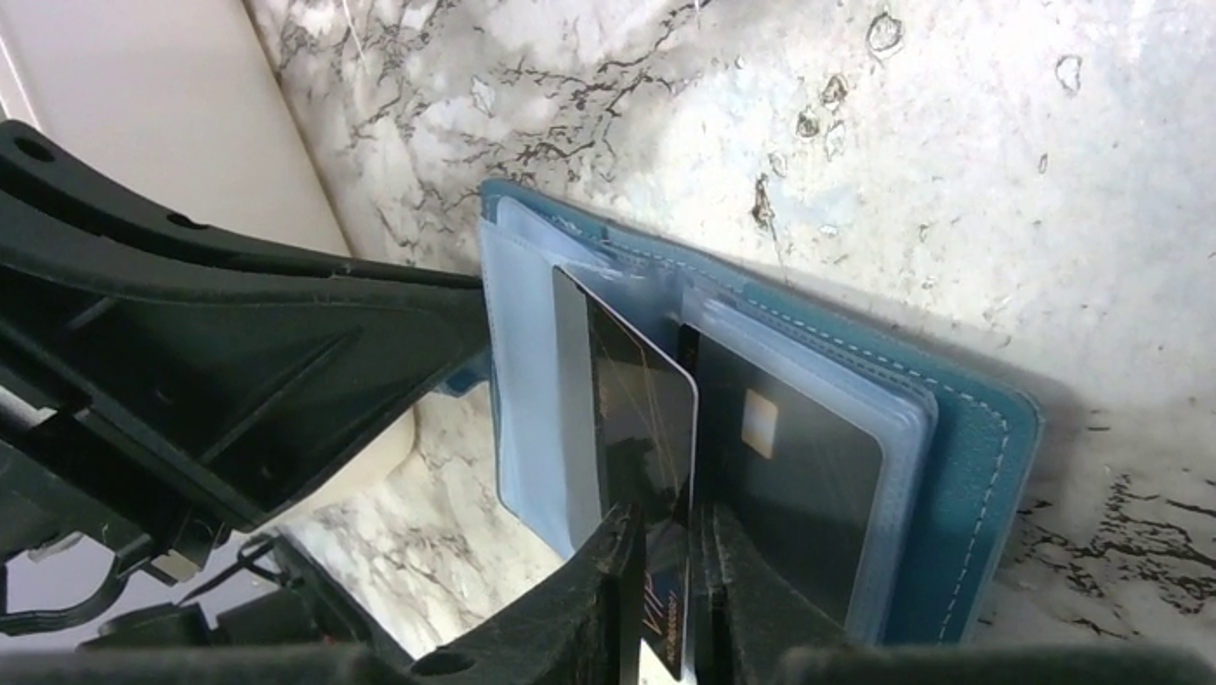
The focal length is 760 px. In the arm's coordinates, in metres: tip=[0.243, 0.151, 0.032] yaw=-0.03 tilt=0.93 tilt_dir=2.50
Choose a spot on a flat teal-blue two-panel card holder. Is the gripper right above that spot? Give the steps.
Flat teal-blue two-panel card holder: at (982, 470)
Spot straight below the gripper: (680, 510)
Offset right in the image ≈ 0.055 m
Offset up in the image ≈ 0.026 m
Image right, in the arm's axes = (cos(yaw), sin(yaw)) = (cos(-0.03), sin(-0.03)) = (1.000, -0.030)
Image up, in the arm's axes = (-sin(yaw), cos(yaw)) = (0.030, 1.000)
Move = offset right × image right + offset up × image up = 0.055 × (1.000, -0.030) + 0.026 × (0.030, 1.000) = (0.056, 0.024) m
New position = tip + move = (0.243, 0.151) + (0.056, 0.024) = (0.299, 0.175) m
Length of the move = √(0.056² + 0.024²) = 0.061 m
Lined up (within 0.02 m)? 0.061 ≥ 0.02, so no
